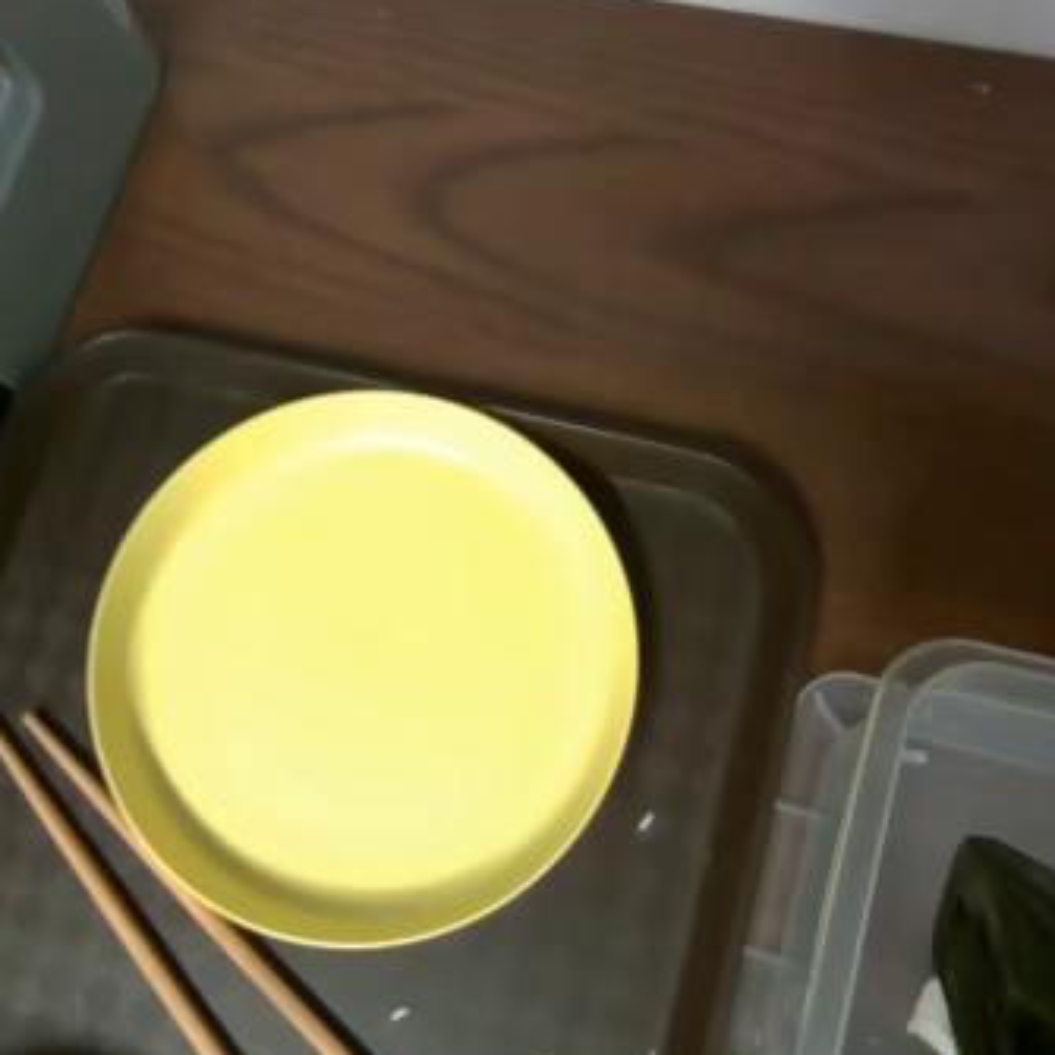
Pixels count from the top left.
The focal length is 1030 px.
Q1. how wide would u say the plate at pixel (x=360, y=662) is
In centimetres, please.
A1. approximately 18.5 centimetres

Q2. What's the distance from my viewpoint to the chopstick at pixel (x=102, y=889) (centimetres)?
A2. approximately 34.6 centimetres

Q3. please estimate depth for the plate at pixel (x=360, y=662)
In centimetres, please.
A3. approximately 35.5 centimetres

